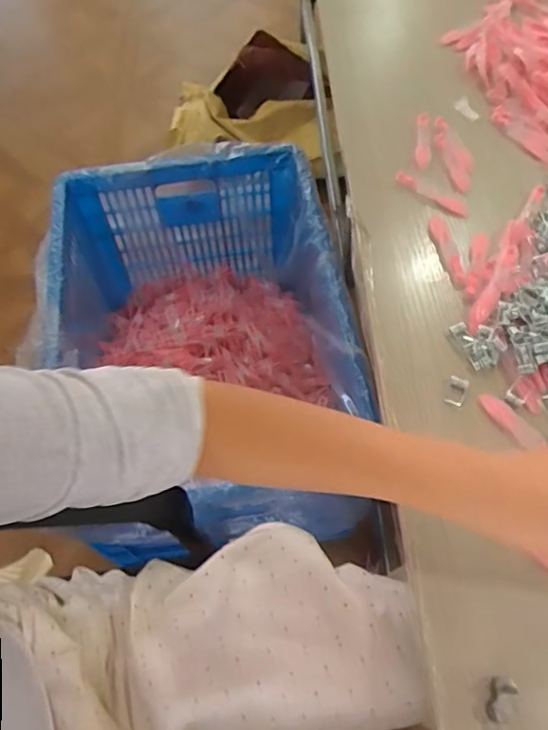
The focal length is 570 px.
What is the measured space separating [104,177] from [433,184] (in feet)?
2.481

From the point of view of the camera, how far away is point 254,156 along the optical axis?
1.109 m

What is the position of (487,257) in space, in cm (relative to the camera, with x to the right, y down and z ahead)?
(18.7, -9.4, 49.7)

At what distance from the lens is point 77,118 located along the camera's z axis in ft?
5.606

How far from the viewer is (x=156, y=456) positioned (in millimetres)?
337

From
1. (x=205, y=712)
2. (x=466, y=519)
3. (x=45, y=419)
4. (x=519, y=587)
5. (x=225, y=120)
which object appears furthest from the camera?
(x=225, y=120)

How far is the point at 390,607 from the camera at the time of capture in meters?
0.407

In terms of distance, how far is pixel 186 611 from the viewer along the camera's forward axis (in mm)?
476

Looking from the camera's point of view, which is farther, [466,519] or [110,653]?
[110,653]

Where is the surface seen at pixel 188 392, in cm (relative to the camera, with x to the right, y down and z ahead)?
(-5.5, 1.7, 36.4)

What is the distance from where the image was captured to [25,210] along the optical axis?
1.786 meters

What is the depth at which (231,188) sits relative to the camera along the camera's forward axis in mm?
1205

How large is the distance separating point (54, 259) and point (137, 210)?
0.885 feet

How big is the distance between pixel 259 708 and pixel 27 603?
228 millimetres

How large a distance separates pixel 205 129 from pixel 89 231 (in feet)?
1.936

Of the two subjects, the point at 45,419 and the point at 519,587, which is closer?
the point at 45,419

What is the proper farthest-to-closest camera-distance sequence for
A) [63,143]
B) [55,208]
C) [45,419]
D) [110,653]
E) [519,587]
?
1. [63,143]
2. [55,208]
3. [110,653]
4. [519,587]
5. [45,419]

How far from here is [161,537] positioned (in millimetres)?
807

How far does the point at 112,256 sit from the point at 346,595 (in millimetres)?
1049

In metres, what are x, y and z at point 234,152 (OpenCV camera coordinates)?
(-0.076, -0.413, 1.101)

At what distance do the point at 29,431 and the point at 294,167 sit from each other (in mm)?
957

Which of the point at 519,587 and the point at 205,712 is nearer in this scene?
the point at 519,587

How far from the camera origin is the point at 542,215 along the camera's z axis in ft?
1.706
